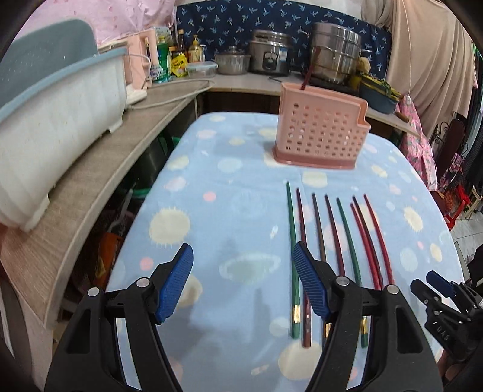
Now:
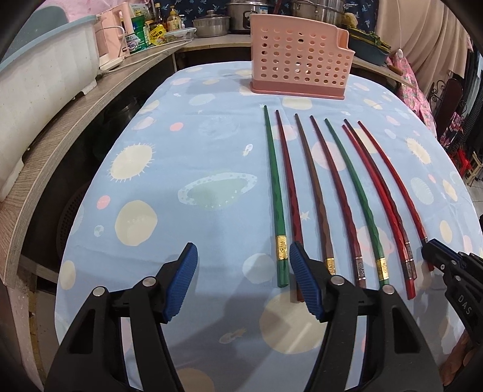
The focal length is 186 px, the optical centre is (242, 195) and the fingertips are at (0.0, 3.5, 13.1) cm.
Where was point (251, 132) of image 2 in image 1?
[276, 213]
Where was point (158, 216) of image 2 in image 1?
[203, 286]
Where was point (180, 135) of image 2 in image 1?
[214, 208]
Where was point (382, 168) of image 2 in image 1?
[377, 245]
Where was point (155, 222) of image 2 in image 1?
[200, 291]
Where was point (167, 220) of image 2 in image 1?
[210, 290]
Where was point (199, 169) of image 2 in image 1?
[235, 248]
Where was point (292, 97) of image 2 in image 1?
[311, 171]
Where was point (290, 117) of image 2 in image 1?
[308, 196]
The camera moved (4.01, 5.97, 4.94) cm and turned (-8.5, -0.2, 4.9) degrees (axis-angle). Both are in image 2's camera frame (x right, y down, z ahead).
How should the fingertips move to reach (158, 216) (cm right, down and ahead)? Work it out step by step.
Match in image 1: (203, 286)
Lens distortion: large, but it has little effect on this depth
Corrected for the turn = (203, 286) rotated by (8.5, 0.2, -4.9) degrees = (212, 257)
Shift in x = 212 - 158 = 54 px
Pixels from centre = 212 - 242 = -30 px
Depth = (focal length * move right - pixels from centre * move ahead) / shift = (186 * 4.01 - (-30) * 4.94) / 54 = (745.86 - (-148.2)) / 54 = 894.06 / 54 = 16.6 cm
Right of the camera ~ -8.1 cm
Down from the camera ~ 2.0 cm
From the fingertips = (right, down, depth) - fingertips = (-8.1, 2.0, 16.6) - (0.0, 3.5, 13.1) = (-8.1, -1.5, 3.5) cm
Between the fingers? no
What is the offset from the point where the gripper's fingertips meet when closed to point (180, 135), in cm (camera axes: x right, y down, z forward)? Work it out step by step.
Match in image 1: (214, 208)
Lens distortion: too large to triangulate
Depth by eye ~ 22.3 cm
Right of the camera ~ -8.0 cm
Down from the camera ~ -7.8 cm
From the fingertips = (right, down, depth) - fingertips = (-8.0, -7.8, 22.3) - (0.0, 3.5, 13.1) = (-8.0, -11.3, 9.2) cm
Between the fingers? no
